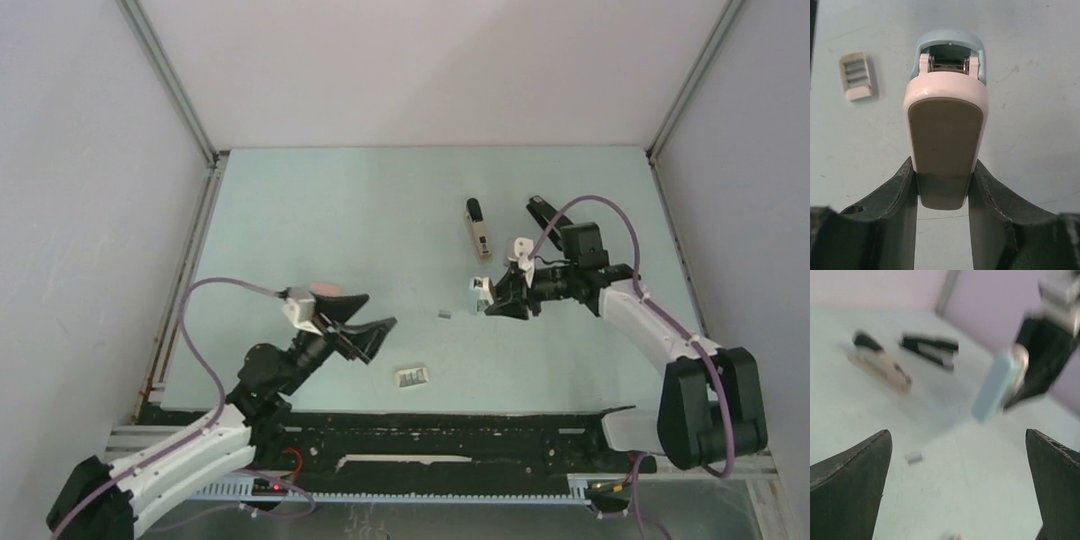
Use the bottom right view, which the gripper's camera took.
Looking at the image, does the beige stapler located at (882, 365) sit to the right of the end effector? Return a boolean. False
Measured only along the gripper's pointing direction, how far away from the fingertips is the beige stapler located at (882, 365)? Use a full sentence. Along the tool axis, the beige stapler located at (882, 365) sits beyond the tool tip by 11.0 in.
